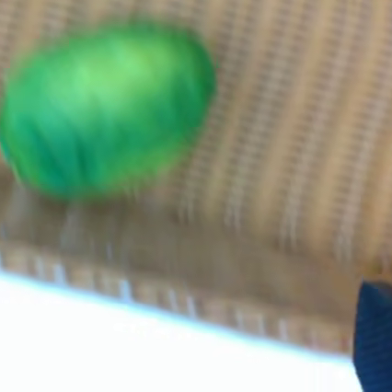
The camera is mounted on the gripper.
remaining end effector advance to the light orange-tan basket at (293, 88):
5.9 in
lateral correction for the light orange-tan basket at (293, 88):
Right
